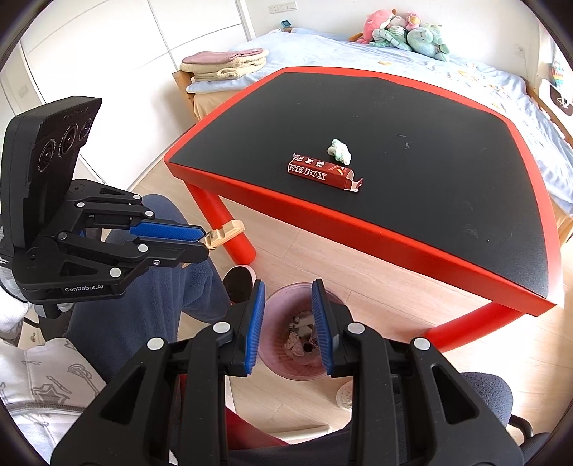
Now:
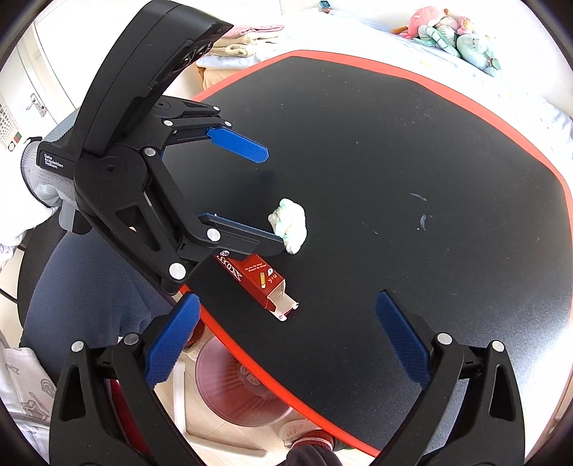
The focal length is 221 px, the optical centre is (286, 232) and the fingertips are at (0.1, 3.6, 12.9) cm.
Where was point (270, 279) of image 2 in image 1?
[344, 170]
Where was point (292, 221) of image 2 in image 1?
[342, 148]
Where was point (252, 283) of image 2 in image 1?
[335, 174]
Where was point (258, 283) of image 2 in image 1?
[339, 173]
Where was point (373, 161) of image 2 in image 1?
[369, 124]
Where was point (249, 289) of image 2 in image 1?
[330, 182]
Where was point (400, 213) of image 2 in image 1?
[393, 143]
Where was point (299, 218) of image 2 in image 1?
[345, 149]
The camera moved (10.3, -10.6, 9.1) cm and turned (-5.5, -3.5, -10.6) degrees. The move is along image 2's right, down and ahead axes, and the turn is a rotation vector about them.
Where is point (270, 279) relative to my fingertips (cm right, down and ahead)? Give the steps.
Match in image 1: (344, 170)
Lens distortion: small
Without the rotation = (344, 170) rotated by (5.5, 3.5, 10.6) degrees = (374, 159)
Shift in y = 159 − 279 = -120 px
Pixels from centre = 159 − 232 = -73 px
Depth = (focal length × move down − pixels from centre × move ahead) ÷ shift = (221 × (-10.6) − (-73) × 9.1) ÷ (-120) = (-2342.6 − (-664.3)) ÷ (-120) = -1678.3 ÷ (-120) = 14.0 cm
Right of the camera = (x − centre x) × depth ÷ focal length = (270 − 286) × 14.0 ÷ 221 = -1.0 cm
Down from the camera = (y − centre y) × depth ÷ focal length = (279 − 232) × 14.0 ÷ 221 = 3.0 cm
Offset = (right, down, depth) − fingertips = (-1.0, 3.0, 14.0) − (0.1, 3.6, 12.9) = (-1.1, -0.6, 1.1) cm
Between the fingers? maybe
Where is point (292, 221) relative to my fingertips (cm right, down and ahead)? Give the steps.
Match in image 1: (342, 148)
Lens distortion: too large to triangulate
Estimated depth ≈ 15.4 cm
Right of the camera = (x − centre x) × depth ÷ focal length = (292 − 286) × 15.4 ÷ 221 = 0.4 cm
Down from the camera = (y − centre y) × depth ÷ focal length = (221 − 232) × 15.4 ÷ 221 = -0.8 cm
Offset = (right, down, depth) − fingertips = (0.4, -0.8, 15.4) − (0.1, 3.6, 12.9) = (0.3, -4.4, 2.5) cm
Between the fingers? no
